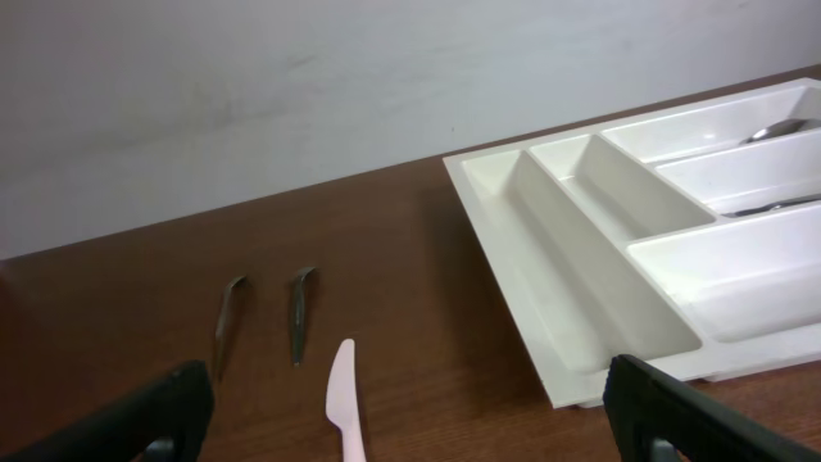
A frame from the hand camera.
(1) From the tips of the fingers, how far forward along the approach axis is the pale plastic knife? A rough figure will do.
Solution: 0.14 metres
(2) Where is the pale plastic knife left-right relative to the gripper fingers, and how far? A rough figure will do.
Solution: left 0.05 metres
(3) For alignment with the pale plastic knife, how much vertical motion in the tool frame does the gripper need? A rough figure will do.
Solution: down 0.16 metres
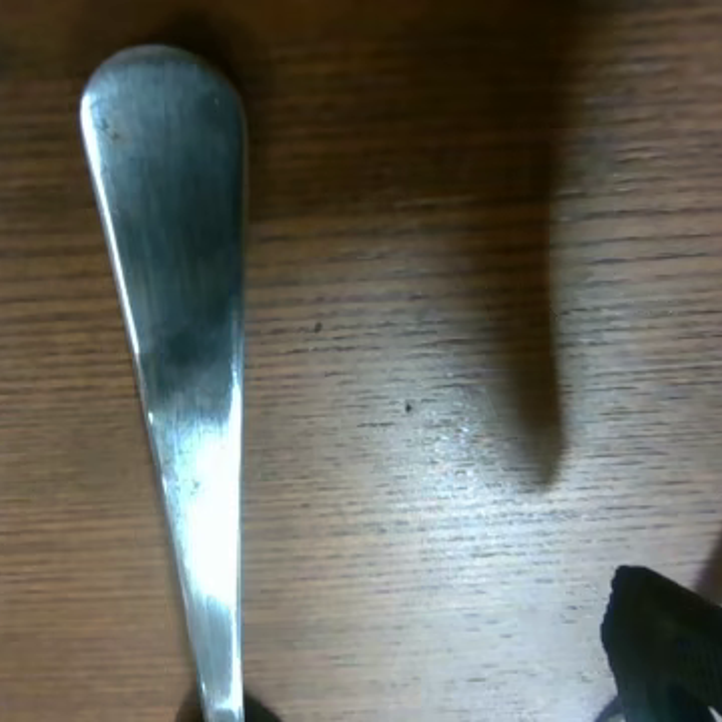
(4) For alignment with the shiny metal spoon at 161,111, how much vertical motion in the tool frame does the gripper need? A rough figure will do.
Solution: up 0.07 metres
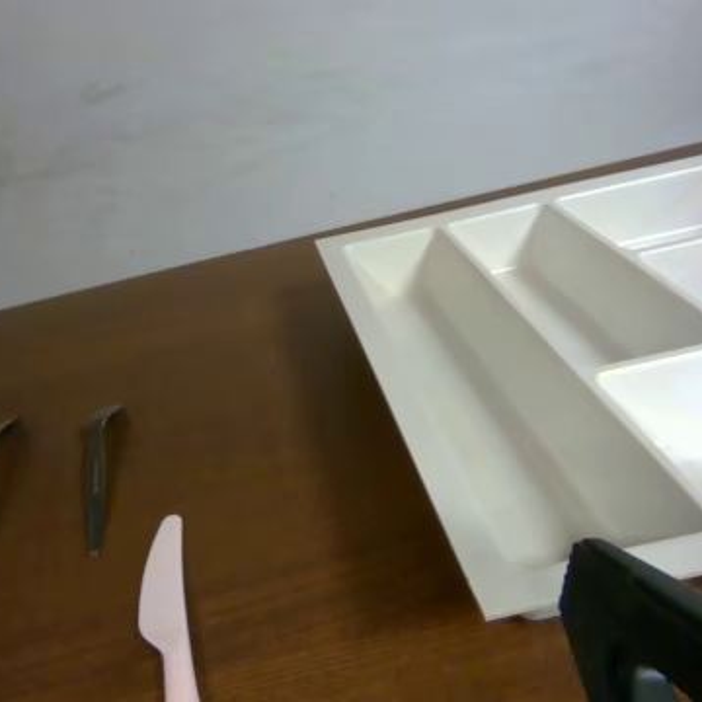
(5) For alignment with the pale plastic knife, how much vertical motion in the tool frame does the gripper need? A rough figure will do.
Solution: down 0.16 metres
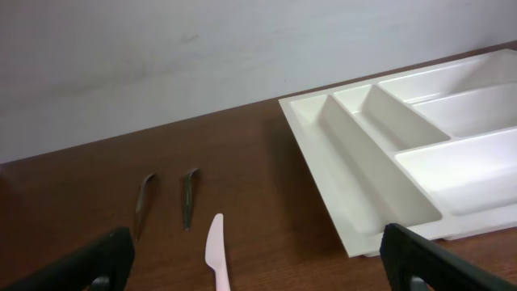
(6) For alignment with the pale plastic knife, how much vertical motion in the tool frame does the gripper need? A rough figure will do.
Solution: down 0.16 metres
